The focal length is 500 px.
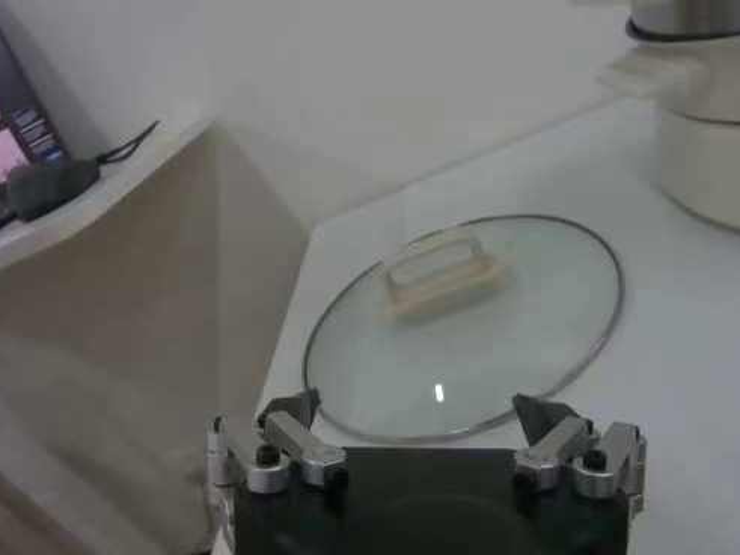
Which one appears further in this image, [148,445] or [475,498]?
[148,445]

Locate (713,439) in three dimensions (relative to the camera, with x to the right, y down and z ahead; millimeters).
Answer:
(182, 86, 249)

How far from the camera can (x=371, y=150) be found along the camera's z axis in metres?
0.70

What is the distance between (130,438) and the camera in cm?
101.7

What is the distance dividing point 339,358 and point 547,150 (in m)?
0.38

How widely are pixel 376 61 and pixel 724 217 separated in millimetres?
452

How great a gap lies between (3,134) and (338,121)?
432 mm

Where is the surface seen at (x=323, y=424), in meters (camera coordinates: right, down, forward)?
(-0.036, 0.114, 0.387)

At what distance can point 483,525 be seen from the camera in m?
0.13

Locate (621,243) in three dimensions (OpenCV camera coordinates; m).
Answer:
(0.211, -0.028, 0.402)

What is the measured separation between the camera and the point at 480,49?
62.5 cm

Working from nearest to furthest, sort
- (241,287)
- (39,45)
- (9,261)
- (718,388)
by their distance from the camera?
(718,388) → (9,261) → (39,45) → (241,287)

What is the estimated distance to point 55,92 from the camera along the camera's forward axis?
2.261 ft

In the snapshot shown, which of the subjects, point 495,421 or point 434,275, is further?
point 434,275

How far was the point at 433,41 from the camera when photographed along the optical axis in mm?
625

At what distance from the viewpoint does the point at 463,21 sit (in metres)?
0.61

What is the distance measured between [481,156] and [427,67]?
5.44 inches

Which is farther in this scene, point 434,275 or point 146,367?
point 146,367

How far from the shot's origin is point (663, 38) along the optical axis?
1.032 ft

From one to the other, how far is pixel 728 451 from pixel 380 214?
0.49m

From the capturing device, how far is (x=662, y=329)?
1.037 ft

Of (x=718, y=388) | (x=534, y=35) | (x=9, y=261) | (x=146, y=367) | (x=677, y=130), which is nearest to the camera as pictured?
(x=718, y=388)

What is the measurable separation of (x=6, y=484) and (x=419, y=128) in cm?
107.0
